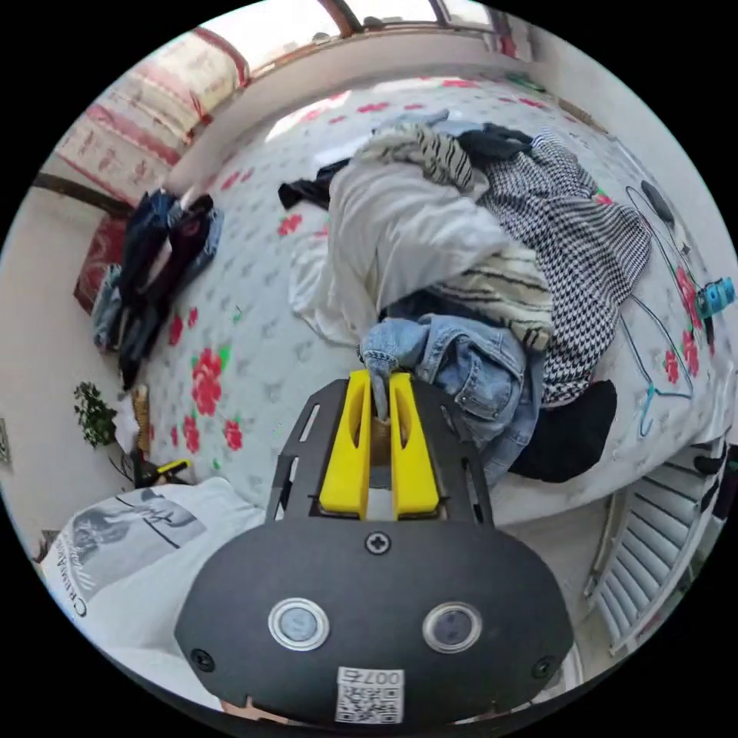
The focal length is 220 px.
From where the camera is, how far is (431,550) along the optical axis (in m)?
0.041
